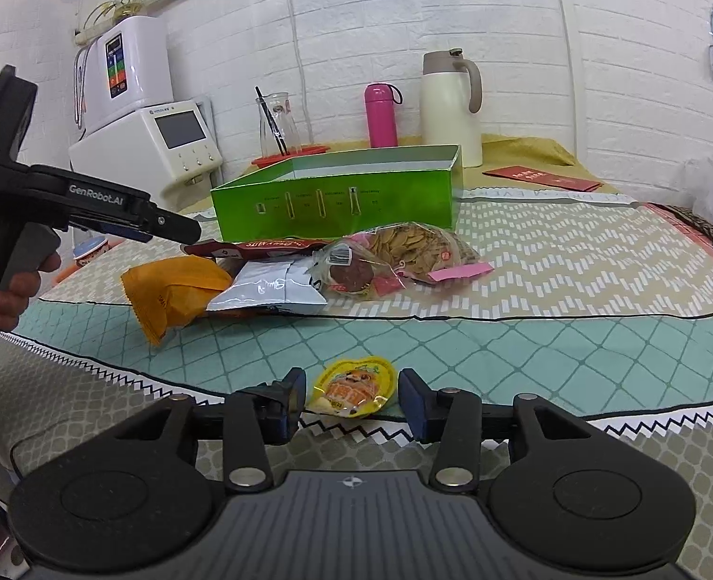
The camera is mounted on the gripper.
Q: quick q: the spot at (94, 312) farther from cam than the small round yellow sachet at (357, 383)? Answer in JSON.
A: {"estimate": true}
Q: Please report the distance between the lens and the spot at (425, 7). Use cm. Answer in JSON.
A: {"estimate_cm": 61.5}
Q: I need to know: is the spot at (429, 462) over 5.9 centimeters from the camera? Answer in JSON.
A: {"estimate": true}
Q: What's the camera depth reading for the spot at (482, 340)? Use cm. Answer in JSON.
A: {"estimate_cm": 19.2}
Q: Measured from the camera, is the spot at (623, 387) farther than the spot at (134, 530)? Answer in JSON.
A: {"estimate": true}
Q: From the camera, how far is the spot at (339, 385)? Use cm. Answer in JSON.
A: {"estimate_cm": 15.2}
